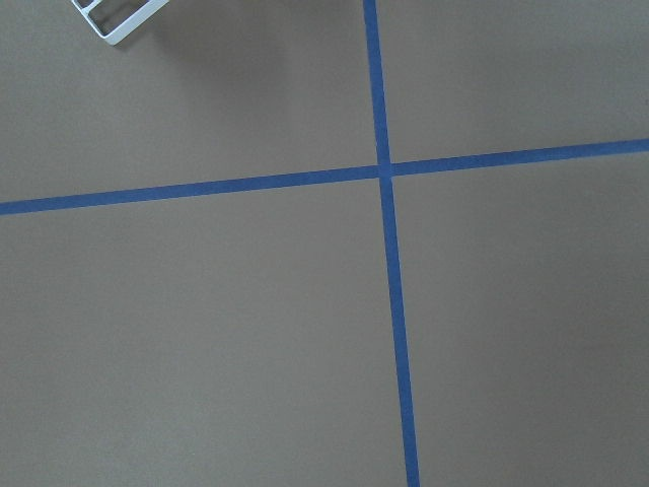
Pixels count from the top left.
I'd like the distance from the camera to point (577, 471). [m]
0.369 meters

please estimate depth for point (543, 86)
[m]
0.360 meters

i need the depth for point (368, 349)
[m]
0.370 meters

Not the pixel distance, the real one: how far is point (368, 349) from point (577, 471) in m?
0.190 meters

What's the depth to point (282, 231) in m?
0.369 meters

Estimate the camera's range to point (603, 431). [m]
0.367 meters

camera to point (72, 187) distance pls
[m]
0.372 meters

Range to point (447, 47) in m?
0.361 meters

